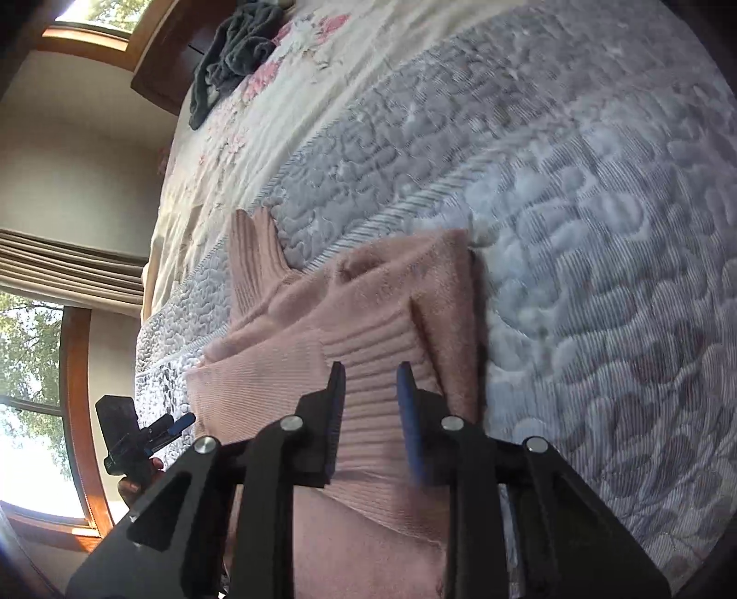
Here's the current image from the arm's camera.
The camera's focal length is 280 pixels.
Is the gap between the camera and the spot at pixel (x=392, y=185) smaller than 10 cm?
A. Yes
B. No
B
Is the gap between the camera and the spot at pixel (x=137, y=395) smaller than 40 cm?
A. No
B. Yes
A
Is the gap between the camera and the spot at pixel (x=385, y=335) smaller than 20 cm?
A. Yes
B. No
A
Is the gap between the camera and the spot at pixel (x=382, y=400) smaller than 33 cm?
A. No
B. Yes
B
Is the gap between the camera and the spot at pixel (x=438, y=277) smaller than 6 cm?
A. Yes
B. No
B
Is the gap between the camera and the spot at pixel (x=260, y=443) smaller than 16 cm?
A. No
B. Yes
B
How far back from the lens is the spot at pixel (x=259, y=291)?
A. 63.5 cm
B. 29.4 cm
B
how far the spot at pixel (x=385, y=335) from the spot at pixel (x=137, y=395)
A. 50.1 cm
B. 23.0 cm
C. 109.2 cm
D. 238.1 cm
C
